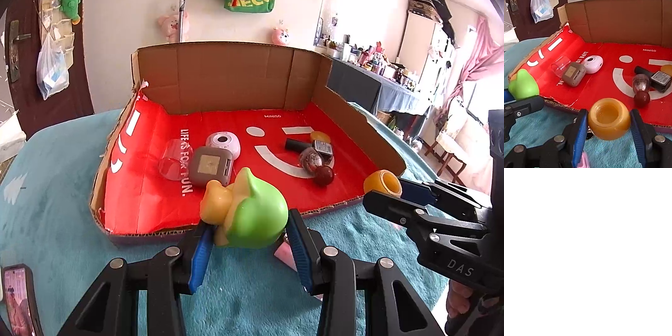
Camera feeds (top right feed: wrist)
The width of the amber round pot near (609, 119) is 33mm.
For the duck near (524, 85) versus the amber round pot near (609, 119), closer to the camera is the amber round pot.
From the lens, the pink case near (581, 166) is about 143mm away.
